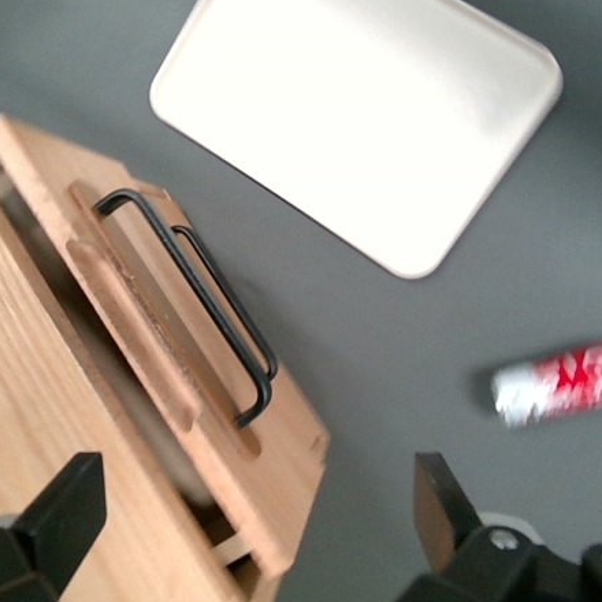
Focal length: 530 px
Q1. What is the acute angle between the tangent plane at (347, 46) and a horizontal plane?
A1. About 0 deg.

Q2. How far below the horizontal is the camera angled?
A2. About 80 deg.

